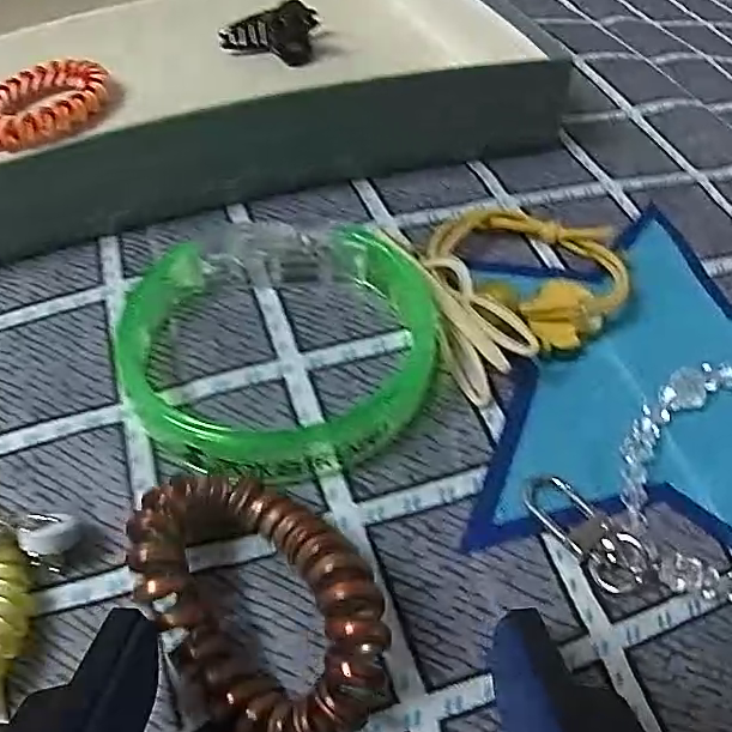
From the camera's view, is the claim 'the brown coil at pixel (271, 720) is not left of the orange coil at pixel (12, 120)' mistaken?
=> No
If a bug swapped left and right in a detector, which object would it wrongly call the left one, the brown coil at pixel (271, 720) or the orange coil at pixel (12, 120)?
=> The brown coil
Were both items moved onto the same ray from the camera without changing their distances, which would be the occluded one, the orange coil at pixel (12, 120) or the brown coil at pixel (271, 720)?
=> The orange coil
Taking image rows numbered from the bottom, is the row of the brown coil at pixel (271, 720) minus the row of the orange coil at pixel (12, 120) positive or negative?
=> Negative
